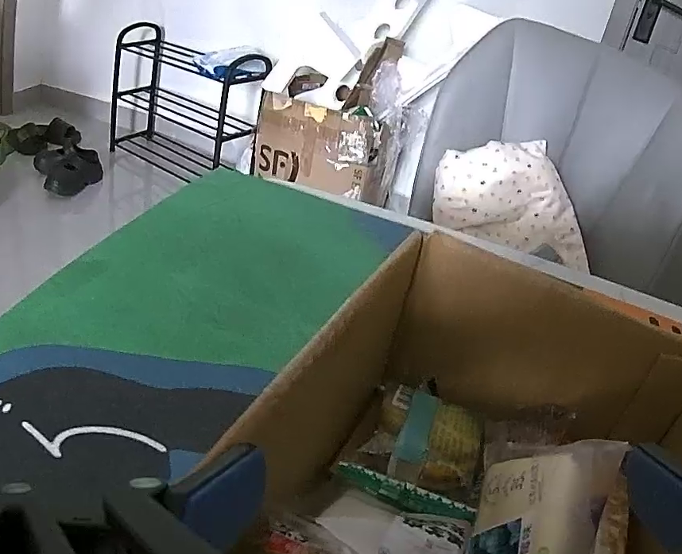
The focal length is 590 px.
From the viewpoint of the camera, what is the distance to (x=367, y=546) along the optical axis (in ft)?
0.608

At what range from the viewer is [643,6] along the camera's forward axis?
1473mm

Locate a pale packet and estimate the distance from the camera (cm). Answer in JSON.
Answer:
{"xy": [533, 525], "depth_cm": 17.6}

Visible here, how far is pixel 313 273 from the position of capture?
1.345 feet

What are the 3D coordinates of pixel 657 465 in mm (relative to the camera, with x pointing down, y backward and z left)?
(41, -111, -68)

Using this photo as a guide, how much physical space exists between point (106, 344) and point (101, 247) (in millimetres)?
102

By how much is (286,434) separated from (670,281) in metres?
1.990

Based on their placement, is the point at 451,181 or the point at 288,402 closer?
the point at 288,402

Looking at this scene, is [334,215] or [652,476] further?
[334,215]

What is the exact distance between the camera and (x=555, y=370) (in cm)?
25.8

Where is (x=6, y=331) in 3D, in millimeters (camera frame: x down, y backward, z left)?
(28, -301, 195)

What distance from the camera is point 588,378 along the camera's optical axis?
0.253m

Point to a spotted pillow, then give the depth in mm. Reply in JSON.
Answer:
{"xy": [505, 198], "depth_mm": 884}

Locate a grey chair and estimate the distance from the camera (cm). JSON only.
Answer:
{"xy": [574, 135], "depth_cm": 94.7}

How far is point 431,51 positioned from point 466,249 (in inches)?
65.97

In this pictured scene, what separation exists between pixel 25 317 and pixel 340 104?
1.523 m

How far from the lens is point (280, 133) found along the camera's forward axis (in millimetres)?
1776

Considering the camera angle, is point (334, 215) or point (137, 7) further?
point (137, 7)

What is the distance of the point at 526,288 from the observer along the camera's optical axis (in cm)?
25.1

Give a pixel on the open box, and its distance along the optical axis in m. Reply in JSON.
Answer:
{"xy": [533, 325], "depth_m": 0.255}

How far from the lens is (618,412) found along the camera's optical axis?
253 mm
